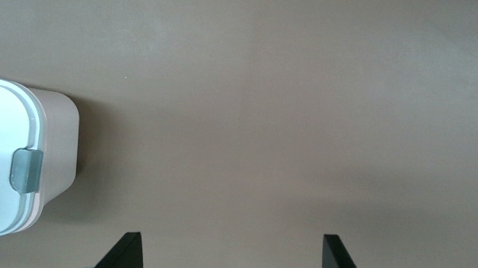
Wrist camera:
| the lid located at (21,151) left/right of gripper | left |
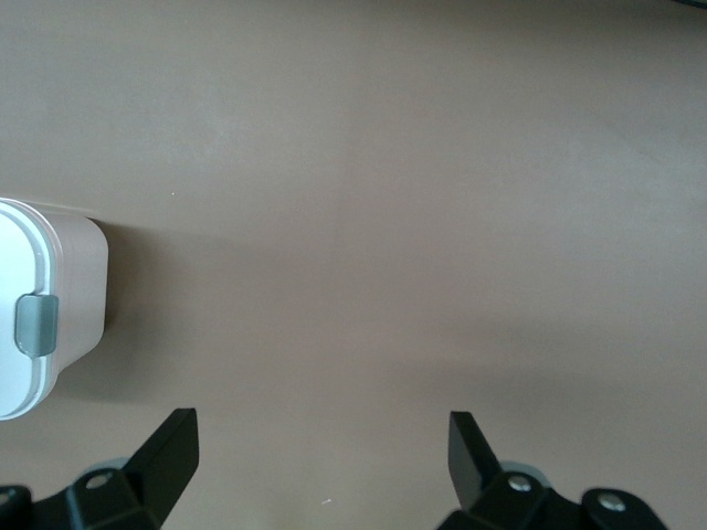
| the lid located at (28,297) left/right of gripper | left |
